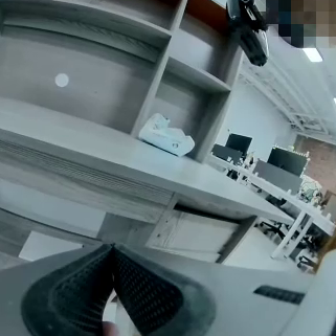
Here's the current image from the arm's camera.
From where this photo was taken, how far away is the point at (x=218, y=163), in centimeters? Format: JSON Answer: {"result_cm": 366.5}
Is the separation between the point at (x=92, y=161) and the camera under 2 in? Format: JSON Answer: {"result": false}
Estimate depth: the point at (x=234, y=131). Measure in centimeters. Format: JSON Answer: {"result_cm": 391.9}
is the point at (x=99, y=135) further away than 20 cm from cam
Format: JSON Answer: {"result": true}
